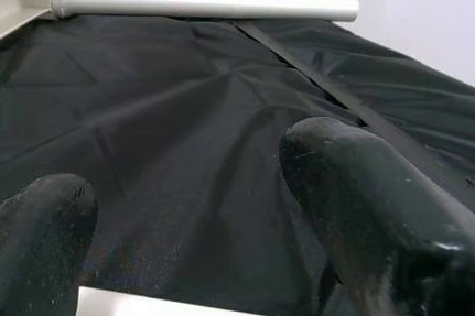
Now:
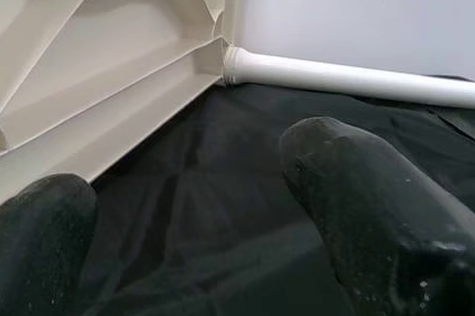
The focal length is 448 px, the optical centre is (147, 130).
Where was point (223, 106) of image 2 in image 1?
[49, 36]
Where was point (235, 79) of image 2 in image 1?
[63, 11]
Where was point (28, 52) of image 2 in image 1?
out of view
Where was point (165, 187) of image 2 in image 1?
out of view
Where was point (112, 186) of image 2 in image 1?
out of view
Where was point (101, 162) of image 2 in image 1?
out of view
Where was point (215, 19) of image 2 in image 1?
out of view
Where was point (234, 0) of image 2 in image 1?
out of view
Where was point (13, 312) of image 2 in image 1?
on the gripper
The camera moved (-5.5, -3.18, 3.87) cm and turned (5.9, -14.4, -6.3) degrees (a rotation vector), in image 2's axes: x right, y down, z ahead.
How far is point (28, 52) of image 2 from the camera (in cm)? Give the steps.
Match in image 1: out of view, so can't triangulate
Estimated depth ≈ 21.2 cm
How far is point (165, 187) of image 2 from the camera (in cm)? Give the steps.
Match in image 1: out of view, so can't triangulate
Estimated depth ≈ 31.9 cm
